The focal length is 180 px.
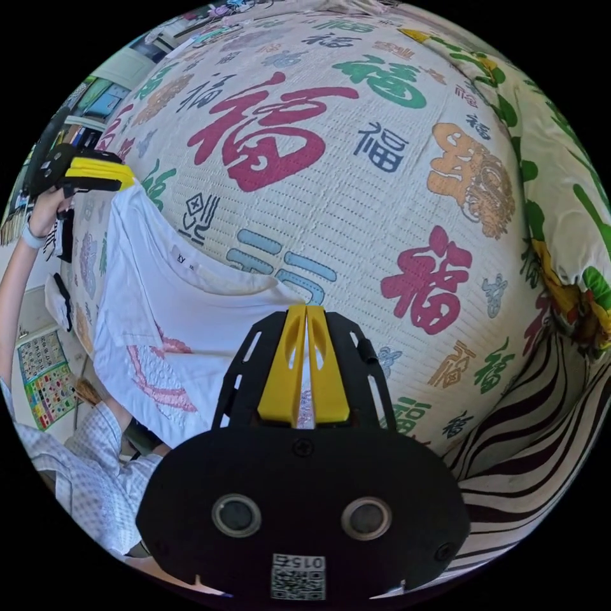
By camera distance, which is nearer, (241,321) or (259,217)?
(259,217)

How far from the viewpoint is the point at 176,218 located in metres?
0.18

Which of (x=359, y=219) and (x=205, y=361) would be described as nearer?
(x=359, y=219)

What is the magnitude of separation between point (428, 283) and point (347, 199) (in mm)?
131

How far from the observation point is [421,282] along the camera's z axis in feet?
0.59

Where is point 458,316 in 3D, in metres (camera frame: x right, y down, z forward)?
(0.201, 0.011, 0.185)

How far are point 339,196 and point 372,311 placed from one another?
131mm

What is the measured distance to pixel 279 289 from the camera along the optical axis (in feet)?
0.65

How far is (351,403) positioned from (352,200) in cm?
18.3

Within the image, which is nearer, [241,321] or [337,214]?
[337,214]

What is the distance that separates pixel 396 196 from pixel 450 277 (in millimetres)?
115

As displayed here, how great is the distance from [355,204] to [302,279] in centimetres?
9.9

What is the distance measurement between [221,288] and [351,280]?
0.15 metres

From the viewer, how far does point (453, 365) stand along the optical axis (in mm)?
206

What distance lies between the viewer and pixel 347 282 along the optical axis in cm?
18.9

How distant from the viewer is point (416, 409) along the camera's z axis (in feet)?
0.76

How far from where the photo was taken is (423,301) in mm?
186

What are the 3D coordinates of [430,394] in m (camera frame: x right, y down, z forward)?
(0.196, 0.137, 0.223)

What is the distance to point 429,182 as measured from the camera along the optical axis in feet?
0.49

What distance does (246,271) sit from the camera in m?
0.19

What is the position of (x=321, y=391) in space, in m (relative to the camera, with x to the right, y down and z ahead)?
(0.006, 0.033, 0.066)
